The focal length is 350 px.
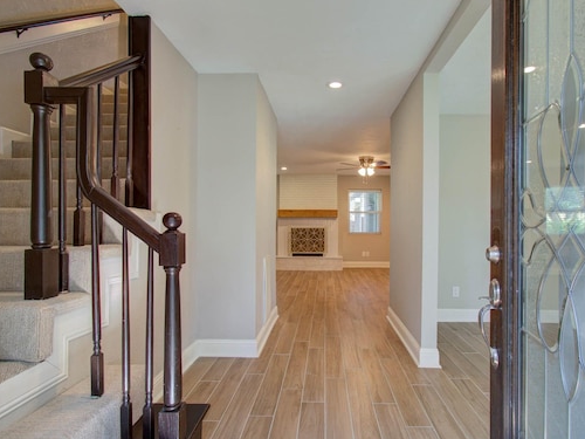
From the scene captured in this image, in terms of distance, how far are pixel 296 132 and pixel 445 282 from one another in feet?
9.30

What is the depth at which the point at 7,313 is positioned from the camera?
3.79 ft

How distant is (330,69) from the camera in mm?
2907

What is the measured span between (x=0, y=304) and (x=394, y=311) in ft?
11.2

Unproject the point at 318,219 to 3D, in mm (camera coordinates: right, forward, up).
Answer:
(699, 8967, -4)

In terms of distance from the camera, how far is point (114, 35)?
3.55m

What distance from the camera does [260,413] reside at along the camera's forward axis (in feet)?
6.91

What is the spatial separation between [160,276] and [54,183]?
2.67 feet

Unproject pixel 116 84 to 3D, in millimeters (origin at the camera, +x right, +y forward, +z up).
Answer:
(-971, 2035, 747)

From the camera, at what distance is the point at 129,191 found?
2.17 meters

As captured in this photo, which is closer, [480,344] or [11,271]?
[11,271]

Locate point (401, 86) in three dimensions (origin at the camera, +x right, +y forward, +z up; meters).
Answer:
(1.02, 3.21, 1.23)

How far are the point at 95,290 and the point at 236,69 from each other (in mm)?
2281

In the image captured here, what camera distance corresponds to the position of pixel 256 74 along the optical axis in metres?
3.04

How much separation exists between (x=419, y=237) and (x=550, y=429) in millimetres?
2120

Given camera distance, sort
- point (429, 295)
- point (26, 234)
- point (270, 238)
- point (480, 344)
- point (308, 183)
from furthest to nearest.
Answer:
point (308, 183), point (270, 238), point (480, 344), point (429, 295), point (26, 234)

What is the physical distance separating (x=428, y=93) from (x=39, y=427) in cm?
295

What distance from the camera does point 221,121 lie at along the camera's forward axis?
10.0ft

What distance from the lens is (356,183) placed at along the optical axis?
9.30 metres

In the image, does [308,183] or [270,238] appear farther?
[308,183]

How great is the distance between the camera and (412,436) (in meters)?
1.84

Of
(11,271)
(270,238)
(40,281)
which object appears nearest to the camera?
(40,281)

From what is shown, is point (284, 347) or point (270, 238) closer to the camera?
point (284, 347)
